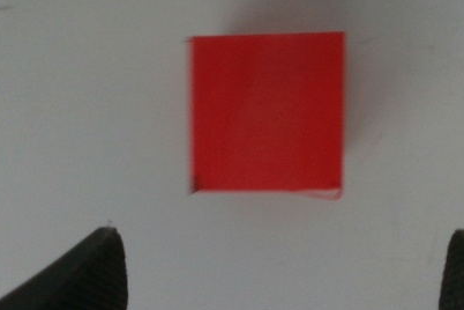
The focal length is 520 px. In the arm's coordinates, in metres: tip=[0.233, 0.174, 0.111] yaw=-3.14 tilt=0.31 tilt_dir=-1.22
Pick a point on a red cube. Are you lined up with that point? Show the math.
Red cube: at (267, 76)
Going straight down, the gripper lands at: (295, 190)
Gap right in the picture ~ -0.008 m
Gap up in the picture ~ 0.046 m
Picture right, in the arm's axes = (cos(yaw), sin(yaw)) = (cos(-3.14), sin(-3.14)) = (-1.000, -0.002)
Picture up, in the arm's axes = (-sin(yaw), cos(yaw)) = (0.002, -1.000)
Move = gap right * picture right + gap up * picture up = -0.008 * (-1.000, -0.002) + 0.046 * (0.002, -1.000) = (0.008, -0.046) m
Target = tip + move = (0.233, 0.174) + (0.008, -0.046) = (0.241, 0.128) m
Distance to move = sqrt(0.008**2 + (-0.046)**2) = 0.047 m
Lined up (within 0.02 m)? 0.047 >= 0.02, so no
